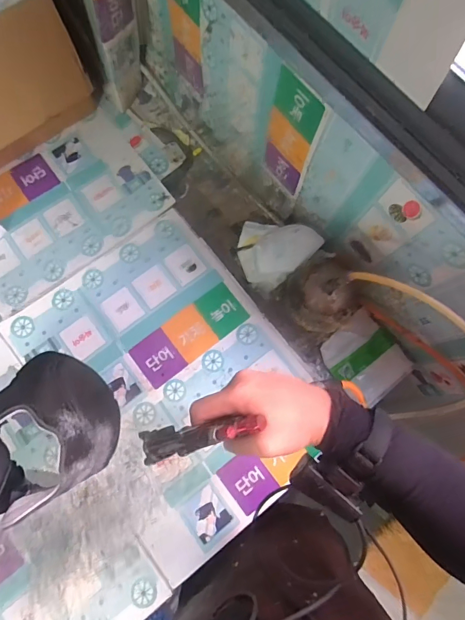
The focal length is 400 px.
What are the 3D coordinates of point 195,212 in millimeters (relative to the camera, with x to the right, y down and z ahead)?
(-74, -194, 794)

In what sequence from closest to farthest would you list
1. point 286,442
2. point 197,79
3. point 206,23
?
point 286,442, point 206,23, point 197,79

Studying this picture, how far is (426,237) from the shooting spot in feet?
1.636

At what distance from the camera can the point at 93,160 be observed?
812 mm

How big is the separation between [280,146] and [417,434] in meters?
0.649

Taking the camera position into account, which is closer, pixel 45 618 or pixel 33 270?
pixel 45 618

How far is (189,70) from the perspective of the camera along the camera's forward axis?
0.730m

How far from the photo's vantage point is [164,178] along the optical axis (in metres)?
0.805

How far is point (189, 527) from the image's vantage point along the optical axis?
64.8cm

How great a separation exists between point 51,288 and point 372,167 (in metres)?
0.587

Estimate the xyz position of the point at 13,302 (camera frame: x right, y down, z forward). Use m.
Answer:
(-0.406, -0.014, 0.738)

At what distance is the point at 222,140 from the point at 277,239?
247 millimetres

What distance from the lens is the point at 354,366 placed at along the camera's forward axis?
727mm

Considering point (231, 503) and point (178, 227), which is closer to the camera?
point (231, 503)

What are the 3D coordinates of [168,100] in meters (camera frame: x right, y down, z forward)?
(-0.136, -0.445, 0.848)

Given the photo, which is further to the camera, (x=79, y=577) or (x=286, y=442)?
(x=79, y=577)

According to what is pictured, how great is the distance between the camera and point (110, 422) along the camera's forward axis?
512mm

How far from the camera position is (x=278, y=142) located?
2.054 ft

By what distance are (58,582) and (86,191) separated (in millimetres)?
685

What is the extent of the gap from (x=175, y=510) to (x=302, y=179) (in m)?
0.579

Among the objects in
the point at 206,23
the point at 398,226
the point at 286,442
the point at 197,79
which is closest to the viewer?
the point at 286,442

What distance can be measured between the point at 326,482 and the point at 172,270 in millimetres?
480

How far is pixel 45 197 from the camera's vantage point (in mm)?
798
